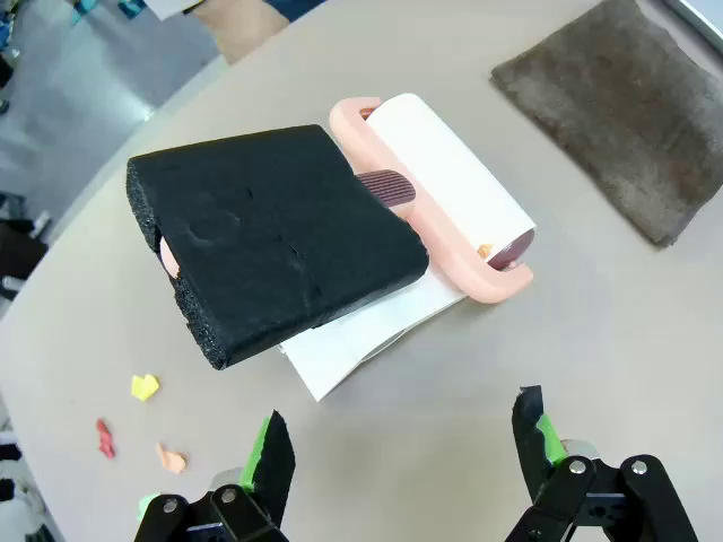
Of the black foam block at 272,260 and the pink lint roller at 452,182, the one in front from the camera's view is the black foam block.
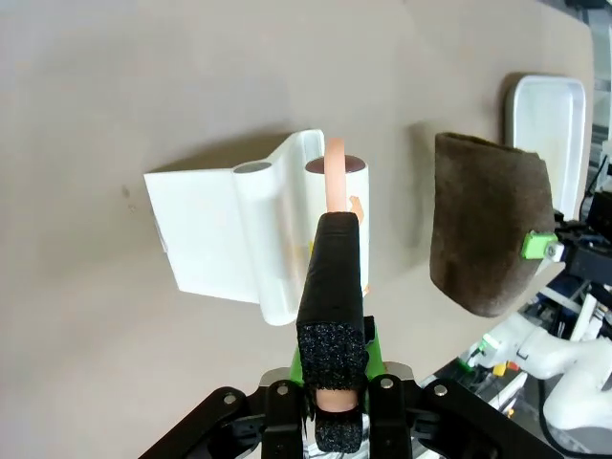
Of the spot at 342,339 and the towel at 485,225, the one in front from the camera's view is the spot at 342,339.
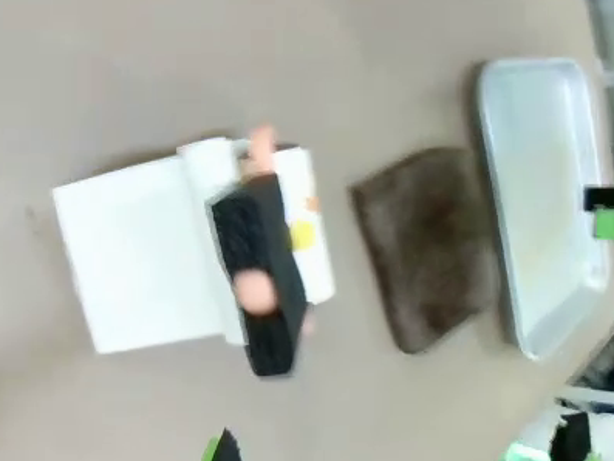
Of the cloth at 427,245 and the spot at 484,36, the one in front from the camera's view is the cloth at 427,245.
